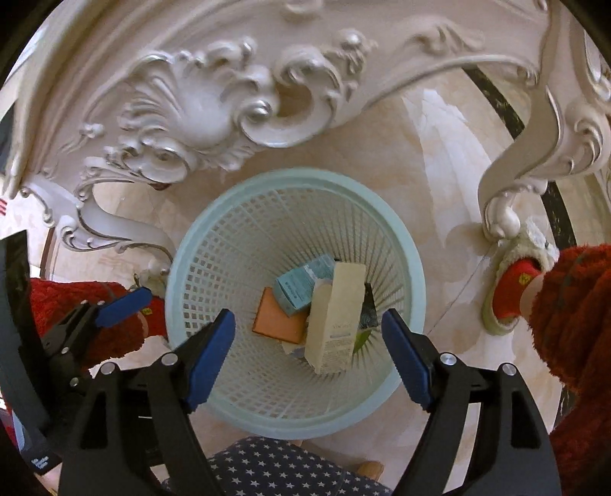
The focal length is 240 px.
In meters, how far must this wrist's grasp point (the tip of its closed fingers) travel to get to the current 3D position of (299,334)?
0.201

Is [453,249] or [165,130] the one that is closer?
[165,130]

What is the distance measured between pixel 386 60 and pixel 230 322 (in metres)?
0.179

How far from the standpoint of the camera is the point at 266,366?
0.931ft

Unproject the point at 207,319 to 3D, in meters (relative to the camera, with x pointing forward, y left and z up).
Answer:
(0.255, 0.123, -0.083)

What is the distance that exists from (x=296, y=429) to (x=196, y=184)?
651 mm

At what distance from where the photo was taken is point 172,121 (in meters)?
0.130

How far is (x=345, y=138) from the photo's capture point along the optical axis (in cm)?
50.4

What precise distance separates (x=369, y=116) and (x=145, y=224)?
57.7 centimetres

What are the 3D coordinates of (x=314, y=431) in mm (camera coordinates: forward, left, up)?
(138, -3, -137)

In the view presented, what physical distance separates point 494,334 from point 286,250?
387 mm

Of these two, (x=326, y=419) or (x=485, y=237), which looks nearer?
(x=326, y=419)

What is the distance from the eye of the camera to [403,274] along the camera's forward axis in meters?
0.173

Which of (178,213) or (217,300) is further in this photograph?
(178,213)

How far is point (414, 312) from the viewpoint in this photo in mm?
150

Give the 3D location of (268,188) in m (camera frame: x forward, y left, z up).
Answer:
(0.235, 0.042, 0.065)

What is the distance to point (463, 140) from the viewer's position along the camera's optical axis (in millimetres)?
421

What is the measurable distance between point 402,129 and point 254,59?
48.2 cm

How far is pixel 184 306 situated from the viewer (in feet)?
0.754

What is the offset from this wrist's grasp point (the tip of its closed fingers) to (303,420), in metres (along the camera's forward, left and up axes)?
(0.025, 0.006, -0.102)

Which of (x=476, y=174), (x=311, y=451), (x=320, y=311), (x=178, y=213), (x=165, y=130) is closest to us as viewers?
(x=165, y=130)

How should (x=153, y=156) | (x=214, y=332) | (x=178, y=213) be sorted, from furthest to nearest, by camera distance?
1. (x=178, y=213)
2. (x=153, y=156)
3. (x=214, y=332)

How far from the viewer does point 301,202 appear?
0.818 ft

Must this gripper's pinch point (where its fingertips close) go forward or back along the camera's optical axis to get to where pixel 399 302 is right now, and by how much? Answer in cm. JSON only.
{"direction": "forward", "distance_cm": 5.7}

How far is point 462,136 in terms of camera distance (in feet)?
1.395

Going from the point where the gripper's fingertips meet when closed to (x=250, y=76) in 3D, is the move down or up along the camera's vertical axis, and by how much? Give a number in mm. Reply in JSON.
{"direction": "up", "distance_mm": 144}

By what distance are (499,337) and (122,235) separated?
0.716m
